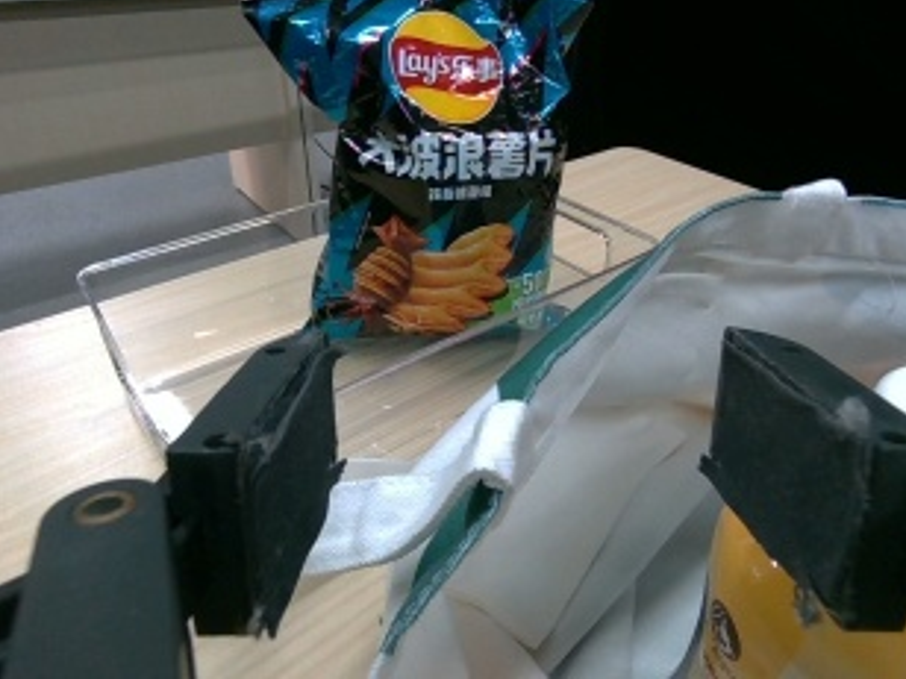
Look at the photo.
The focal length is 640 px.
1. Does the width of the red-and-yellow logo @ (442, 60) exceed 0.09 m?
No.
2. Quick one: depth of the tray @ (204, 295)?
42.4 cm.
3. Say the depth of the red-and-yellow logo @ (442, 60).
30.5 cm.
